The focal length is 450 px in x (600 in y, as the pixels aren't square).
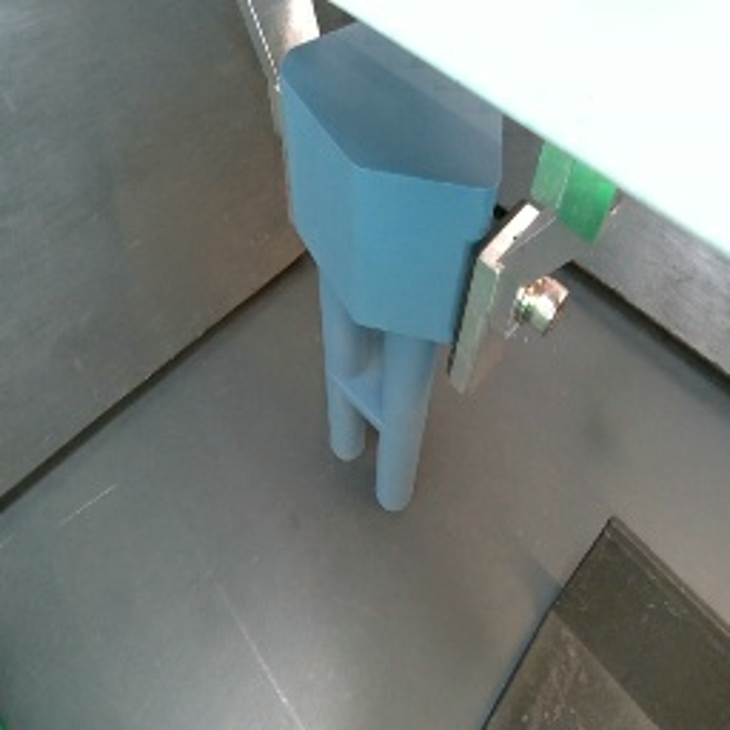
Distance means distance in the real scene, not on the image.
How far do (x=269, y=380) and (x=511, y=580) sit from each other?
149 mm

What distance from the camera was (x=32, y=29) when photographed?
21.5 cm

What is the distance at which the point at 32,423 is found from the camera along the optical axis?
0.22 m

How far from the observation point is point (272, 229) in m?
0.28

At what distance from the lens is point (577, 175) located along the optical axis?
9.9 cm

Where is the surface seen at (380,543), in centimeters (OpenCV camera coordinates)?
(1.2, 6.3, 21.4)

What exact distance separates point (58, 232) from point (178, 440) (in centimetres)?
9.9

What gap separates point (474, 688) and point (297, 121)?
0.585 feet

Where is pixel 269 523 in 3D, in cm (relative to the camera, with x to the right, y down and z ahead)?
(-4.3, 5.7, 21.9)

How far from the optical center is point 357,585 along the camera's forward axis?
0.20m

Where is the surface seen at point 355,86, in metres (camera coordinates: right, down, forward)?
(0.000, -0.063, 0.133)

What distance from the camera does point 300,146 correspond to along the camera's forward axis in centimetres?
13.8

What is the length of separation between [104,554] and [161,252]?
12.2cm

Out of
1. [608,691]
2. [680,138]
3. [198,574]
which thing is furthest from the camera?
[198,574]

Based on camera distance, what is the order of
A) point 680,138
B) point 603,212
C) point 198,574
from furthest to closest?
point 198,574 > point 603,212 > point 680,138

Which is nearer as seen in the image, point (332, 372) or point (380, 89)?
point (380, 89)

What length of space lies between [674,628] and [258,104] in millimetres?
286

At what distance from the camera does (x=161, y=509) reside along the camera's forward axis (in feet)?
0.73

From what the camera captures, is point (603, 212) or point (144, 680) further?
point (144, 680)

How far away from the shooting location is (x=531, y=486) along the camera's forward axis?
22.6cm

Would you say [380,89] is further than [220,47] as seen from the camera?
No

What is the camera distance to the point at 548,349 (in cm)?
26.5

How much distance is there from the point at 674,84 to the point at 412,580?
0.18 m
